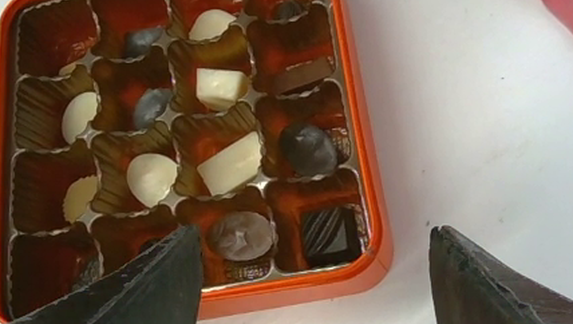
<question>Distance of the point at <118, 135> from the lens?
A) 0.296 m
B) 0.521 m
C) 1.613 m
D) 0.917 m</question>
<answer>A)</answer>
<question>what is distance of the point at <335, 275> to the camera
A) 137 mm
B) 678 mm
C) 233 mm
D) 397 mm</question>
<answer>C)</answer>
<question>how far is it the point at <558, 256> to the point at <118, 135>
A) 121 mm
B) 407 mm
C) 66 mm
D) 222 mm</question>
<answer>D)</answer>
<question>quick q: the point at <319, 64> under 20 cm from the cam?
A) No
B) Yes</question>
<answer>A)</answer>
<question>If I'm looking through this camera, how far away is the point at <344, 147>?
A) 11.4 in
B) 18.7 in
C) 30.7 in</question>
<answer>A)</answer>
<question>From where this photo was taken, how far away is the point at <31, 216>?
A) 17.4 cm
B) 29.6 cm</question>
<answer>B)</answer>
